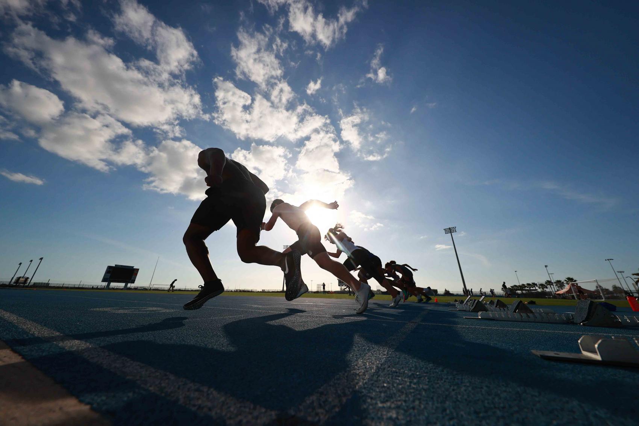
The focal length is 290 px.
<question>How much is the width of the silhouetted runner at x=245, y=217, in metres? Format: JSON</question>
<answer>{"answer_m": 0.54}</answer>
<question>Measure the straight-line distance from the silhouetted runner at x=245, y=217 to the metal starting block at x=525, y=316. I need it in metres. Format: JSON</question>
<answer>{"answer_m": 1.93}</answer>
